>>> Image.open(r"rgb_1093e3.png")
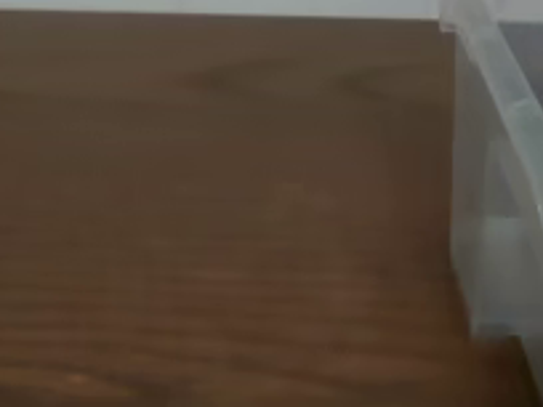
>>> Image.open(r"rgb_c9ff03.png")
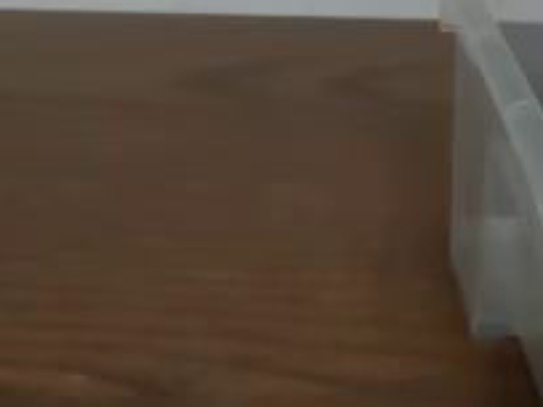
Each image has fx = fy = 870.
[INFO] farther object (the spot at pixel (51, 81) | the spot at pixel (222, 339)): The spot at pixel (51, 81)
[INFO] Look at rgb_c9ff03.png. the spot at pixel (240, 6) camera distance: 60 cm
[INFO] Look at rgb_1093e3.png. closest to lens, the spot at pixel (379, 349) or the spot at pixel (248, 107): The spot at pixel (379, 349)
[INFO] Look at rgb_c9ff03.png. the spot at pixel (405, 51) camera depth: 57 cm
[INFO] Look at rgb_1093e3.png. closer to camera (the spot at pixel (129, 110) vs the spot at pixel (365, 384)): The spot at pixel (365, 384)
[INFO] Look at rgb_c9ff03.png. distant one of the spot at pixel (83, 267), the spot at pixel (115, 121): The spot at pixel (115, 121)
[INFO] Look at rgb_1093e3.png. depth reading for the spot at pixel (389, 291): 37 cm
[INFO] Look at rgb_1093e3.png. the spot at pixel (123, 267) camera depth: 39 cm
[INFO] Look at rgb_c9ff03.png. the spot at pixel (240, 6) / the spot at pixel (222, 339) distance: 32 cm
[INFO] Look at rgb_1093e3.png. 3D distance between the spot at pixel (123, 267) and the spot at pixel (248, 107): 15 cm
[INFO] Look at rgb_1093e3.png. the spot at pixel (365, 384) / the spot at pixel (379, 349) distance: 2 cm
